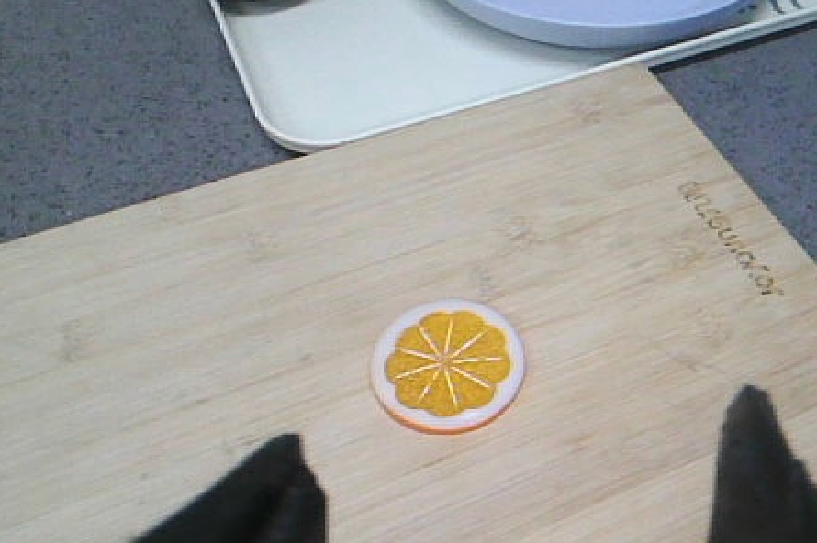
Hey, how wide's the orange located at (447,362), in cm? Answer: 5.5 centimetres
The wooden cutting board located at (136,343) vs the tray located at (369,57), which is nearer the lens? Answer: the wooden cutting board
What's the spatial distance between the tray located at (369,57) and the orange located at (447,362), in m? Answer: 0.209 metres
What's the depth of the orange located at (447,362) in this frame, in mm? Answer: 333 millimetres
